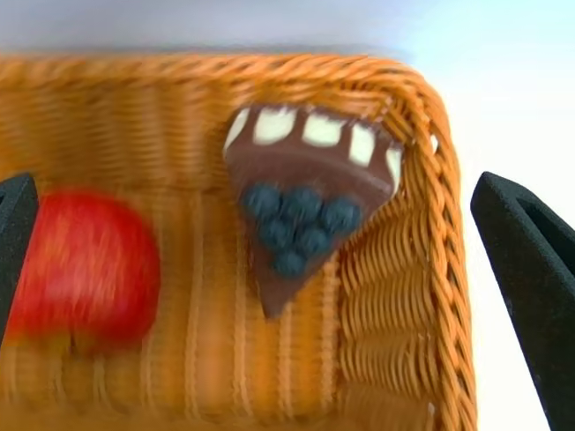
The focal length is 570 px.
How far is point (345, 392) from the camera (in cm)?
28.3
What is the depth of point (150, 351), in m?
0.300
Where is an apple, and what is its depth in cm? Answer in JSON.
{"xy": [88, 269], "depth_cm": 23.1}
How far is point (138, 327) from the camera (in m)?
0.254
